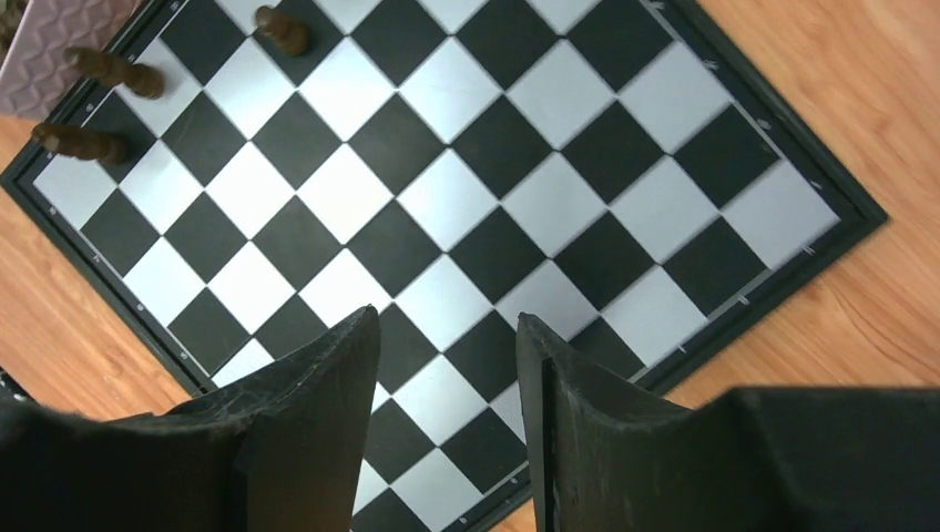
the board at [507, 157] side relative to gripper (left/right): Right.
TCP approach offset of the board at [507, 157]: 0.10 meters.
